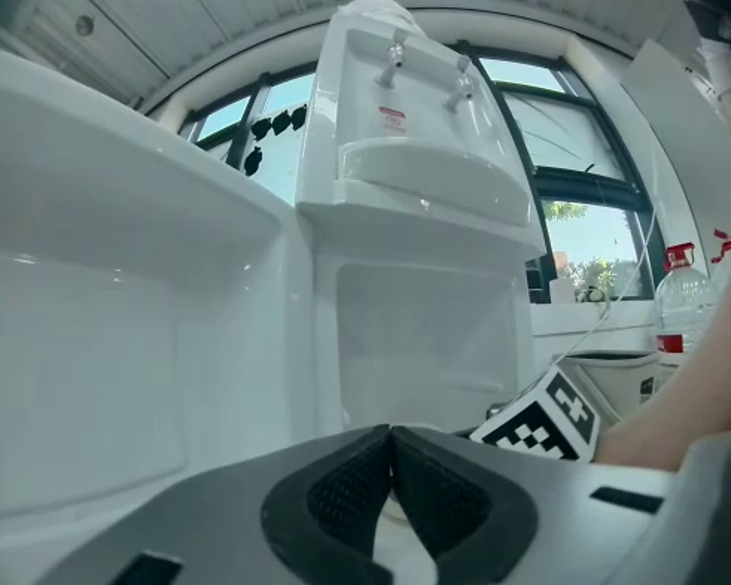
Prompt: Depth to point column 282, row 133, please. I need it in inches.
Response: Somewhere near 53.4 in.

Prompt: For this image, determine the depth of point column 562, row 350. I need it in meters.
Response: About 0.497 m.

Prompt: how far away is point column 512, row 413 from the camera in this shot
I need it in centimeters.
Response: Depth: 13.4 cm.

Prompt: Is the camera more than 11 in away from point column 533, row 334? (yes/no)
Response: Yes.

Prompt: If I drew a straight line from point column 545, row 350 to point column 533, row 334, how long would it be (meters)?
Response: 0.059 m

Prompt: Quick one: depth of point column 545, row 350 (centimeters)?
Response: Close to 51.3 cm.

